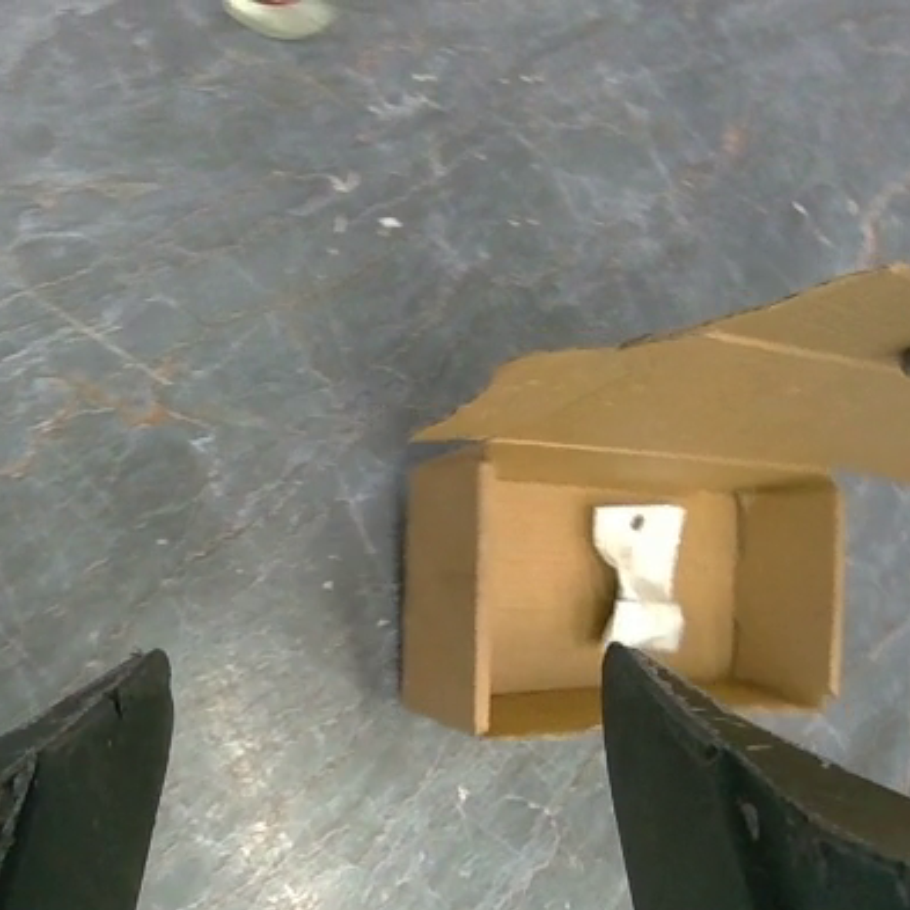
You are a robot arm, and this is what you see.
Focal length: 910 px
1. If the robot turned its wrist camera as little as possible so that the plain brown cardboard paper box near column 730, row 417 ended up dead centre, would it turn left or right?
Right
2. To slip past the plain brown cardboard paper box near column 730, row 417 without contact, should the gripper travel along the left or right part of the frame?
Left
